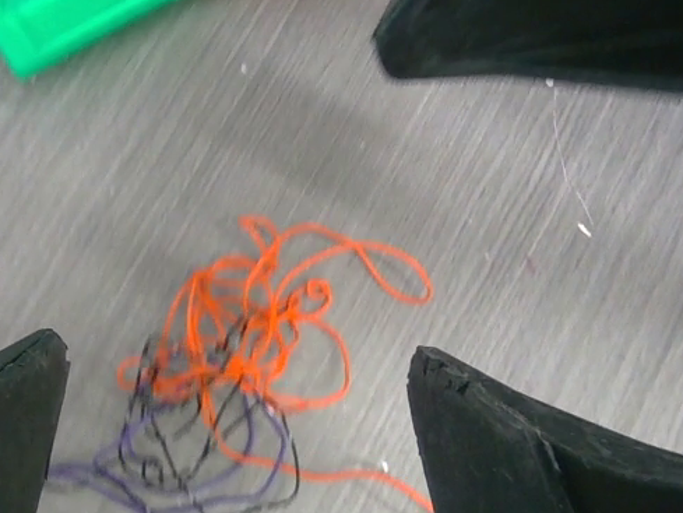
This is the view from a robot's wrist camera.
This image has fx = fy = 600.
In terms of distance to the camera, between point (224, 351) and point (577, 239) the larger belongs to point (577, 239).
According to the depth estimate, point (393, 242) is 31.3 cm from the camera.
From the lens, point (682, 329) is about 33.5 cm away.
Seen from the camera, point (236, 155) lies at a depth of 30.4 cm.
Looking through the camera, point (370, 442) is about 29.5 cm away.
